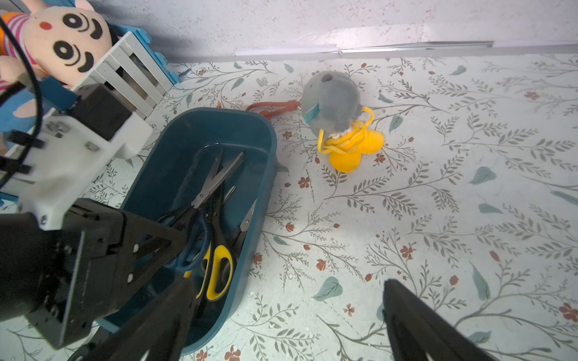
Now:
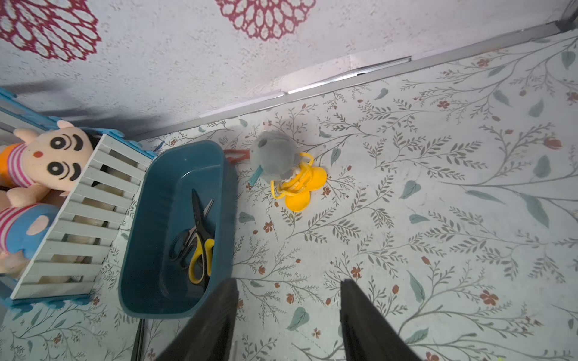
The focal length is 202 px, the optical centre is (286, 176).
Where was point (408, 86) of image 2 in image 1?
[491, 69]
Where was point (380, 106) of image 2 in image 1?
[455, 83]
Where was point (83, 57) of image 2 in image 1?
out of view
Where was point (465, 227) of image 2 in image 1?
[547, 230]
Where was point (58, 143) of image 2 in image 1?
[72, 20]
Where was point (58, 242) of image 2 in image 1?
[51, 136]
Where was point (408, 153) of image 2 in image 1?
[485, 138]
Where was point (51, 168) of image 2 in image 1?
[59, 48]
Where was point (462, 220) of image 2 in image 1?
[543, 221]
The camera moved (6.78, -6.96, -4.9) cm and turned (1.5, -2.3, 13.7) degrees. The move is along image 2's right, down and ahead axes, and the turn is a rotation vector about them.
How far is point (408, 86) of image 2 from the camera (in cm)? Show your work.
Same point in image 1: (491, 69)
Lens distortion: small, but non-square pixels can throw off triangulation
Depth ≈ 34.6 cm
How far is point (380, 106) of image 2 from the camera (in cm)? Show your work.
Same point in image 1: (455, 83)
Lens distortion: small, but non-square pixels can throw off triangulation
Depth ≈ 34.8 cm
